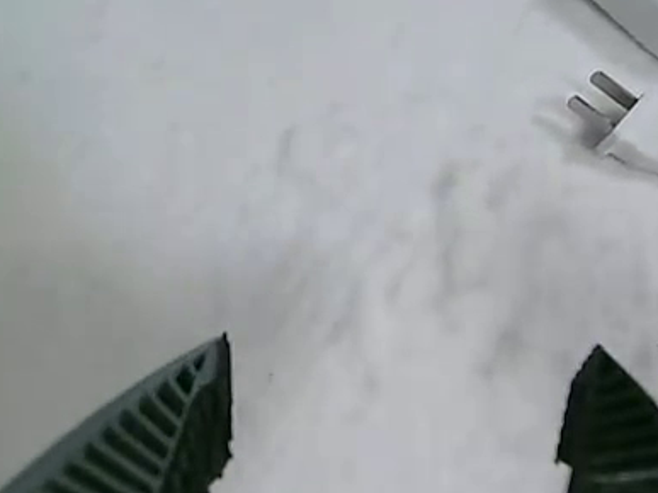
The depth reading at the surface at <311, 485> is 20 cm.
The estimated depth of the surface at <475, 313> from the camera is 22 cm.
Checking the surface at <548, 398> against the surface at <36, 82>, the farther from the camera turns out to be the surface at <36, 82>.
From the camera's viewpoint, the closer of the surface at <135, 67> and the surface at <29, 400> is the surface at <29, 400>.
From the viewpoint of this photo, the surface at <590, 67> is 26 cm away.
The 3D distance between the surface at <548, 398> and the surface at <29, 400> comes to 14 cm.
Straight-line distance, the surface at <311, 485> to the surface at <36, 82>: 15 cm.
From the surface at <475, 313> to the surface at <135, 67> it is 14 cm.
